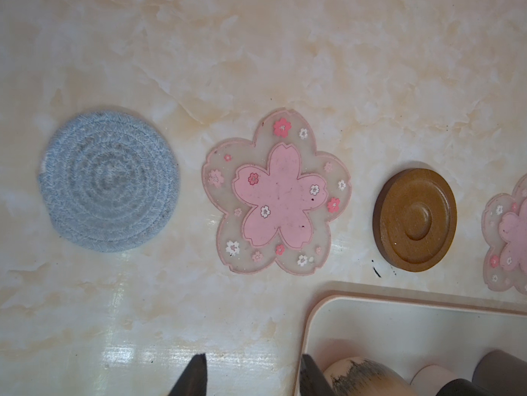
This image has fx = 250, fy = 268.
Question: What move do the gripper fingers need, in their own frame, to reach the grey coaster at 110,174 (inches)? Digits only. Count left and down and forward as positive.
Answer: (4.5, -1.0, 5.6)

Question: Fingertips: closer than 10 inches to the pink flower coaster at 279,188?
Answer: Yes

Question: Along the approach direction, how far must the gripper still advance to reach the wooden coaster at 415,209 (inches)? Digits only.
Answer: 7.9

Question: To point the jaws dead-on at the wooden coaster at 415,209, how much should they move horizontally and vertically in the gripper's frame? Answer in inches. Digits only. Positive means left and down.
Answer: (-7.3, 1.2)

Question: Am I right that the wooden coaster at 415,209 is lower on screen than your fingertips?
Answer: No

